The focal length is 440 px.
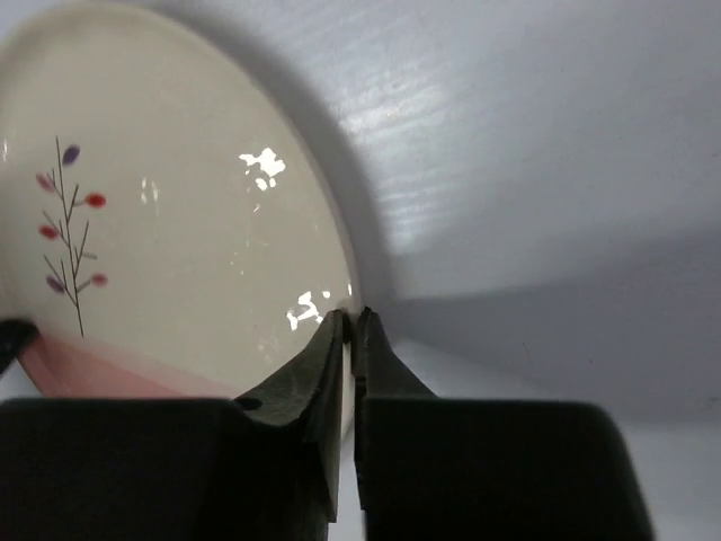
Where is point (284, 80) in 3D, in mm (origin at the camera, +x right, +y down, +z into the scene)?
(-26, -57, 134)

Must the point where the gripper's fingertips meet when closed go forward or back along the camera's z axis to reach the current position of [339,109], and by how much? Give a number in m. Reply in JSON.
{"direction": "back", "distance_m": 0.019}

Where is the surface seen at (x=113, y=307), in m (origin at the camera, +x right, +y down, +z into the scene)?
(-0.108, 0.016, 0.185)

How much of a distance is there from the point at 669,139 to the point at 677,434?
82 millimetres

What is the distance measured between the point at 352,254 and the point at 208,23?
0.279 feet

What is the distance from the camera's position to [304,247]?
139 mm

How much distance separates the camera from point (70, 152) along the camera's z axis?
6.57 inches

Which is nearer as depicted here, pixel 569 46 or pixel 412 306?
pixel 569 46

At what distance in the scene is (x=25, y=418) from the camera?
33mm

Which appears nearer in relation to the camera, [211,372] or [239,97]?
[239,97]

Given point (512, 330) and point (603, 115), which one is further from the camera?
point (512, 330)

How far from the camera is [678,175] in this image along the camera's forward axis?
0.343ft

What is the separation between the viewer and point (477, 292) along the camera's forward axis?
0.435 feet

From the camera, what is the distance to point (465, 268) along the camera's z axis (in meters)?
0.132

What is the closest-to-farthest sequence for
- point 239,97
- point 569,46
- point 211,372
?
point 569,46 → point 239,97 → point 211,372

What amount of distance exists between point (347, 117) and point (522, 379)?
95 mm

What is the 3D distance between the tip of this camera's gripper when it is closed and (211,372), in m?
0.066

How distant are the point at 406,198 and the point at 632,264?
0.063 metres

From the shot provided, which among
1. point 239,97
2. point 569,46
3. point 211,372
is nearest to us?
point 569,46

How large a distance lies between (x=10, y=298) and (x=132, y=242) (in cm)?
9.8

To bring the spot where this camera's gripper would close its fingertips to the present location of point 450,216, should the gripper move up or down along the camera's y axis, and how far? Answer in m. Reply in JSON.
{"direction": "up", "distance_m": 0.033}

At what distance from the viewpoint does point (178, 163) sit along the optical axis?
0.486 feet

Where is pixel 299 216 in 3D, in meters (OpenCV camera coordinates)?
(-0.022, -0.016, 0.137)

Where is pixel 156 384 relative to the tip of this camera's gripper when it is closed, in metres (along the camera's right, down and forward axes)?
(-0.087, 0.032, 0.042)

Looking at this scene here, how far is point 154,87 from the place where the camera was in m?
0.142

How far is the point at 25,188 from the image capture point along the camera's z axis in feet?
0.604

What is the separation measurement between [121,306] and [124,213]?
4.2cm
